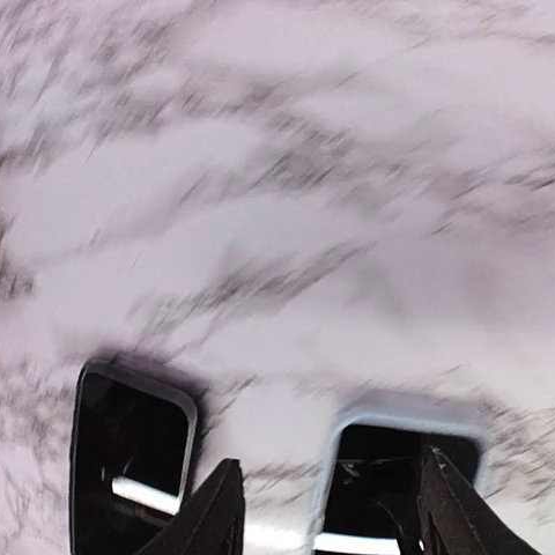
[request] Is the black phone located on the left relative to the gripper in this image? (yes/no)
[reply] yes
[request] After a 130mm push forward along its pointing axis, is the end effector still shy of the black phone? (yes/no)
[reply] no
